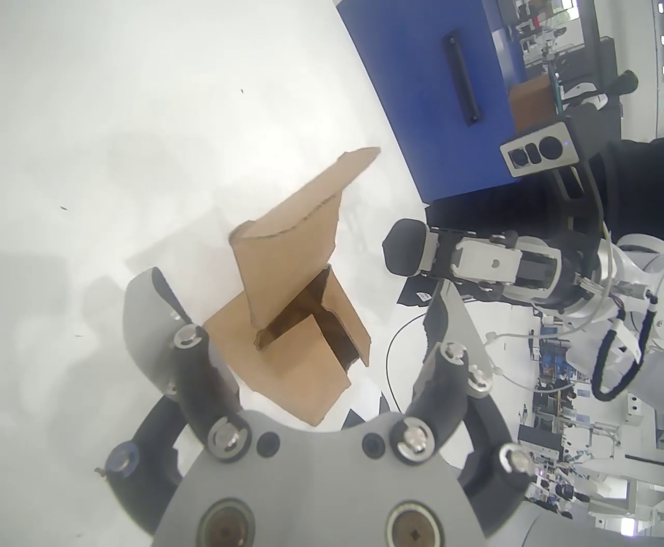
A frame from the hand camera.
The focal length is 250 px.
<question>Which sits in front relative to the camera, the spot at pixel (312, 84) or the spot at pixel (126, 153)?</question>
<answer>The spot at pixel (126, 153)</answer>
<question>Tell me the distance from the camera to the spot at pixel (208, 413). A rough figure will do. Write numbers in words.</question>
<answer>Sixty-one millimetres</answer>
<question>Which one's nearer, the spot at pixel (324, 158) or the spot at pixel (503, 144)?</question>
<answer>The spot at pixel (503, 144)</answer>
